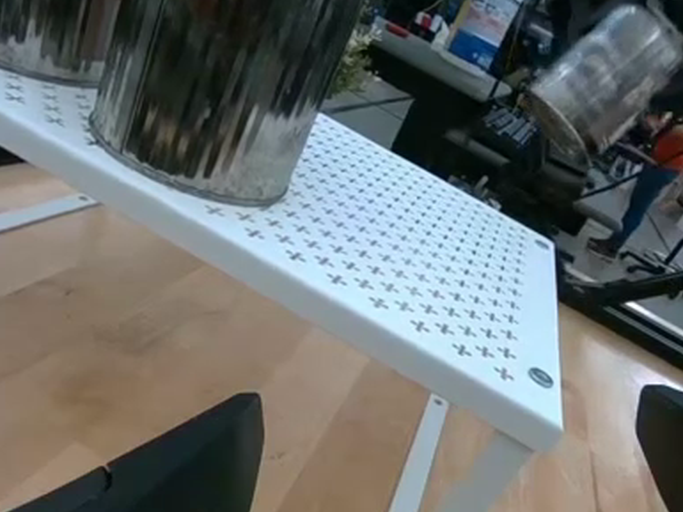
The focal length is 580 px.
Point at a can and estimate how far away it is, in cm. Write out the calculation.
Pixel: (229, 48)
Edge pixels: (115, 44), (321, 101)
Span in the image = sqrt((321 - 115)^2 + (101 - 44)^2) = 214 px
Real span ≈ 7.0 cm
Distance = focal length * real span / span in the image = 580 * 7.0 / 214 = 19.0 cm
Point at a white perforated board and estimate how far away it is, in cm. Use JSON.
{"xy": [391, 259], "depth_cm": 23.1}
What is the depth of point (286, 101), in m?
0.195
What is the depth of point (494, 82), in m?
1.215
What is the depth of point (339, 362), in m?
0.408
